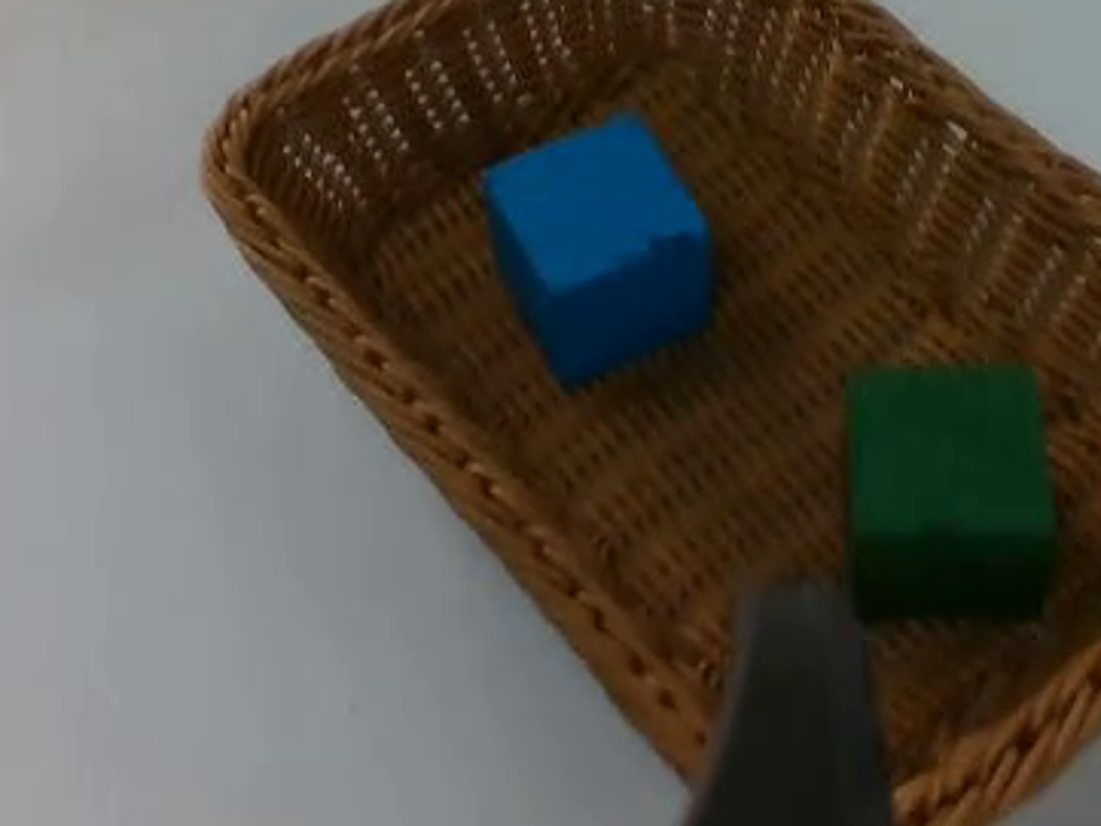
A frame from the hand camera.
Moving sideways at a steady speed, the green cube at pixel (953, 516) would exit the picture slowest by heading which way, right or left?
left
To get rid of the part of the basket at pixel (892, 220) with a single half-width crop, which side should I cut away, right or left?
right
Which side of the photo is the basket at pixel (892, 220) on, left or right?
right
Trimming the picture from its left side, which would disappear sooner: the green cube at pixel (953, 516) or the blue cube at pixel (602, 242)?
the blue cube
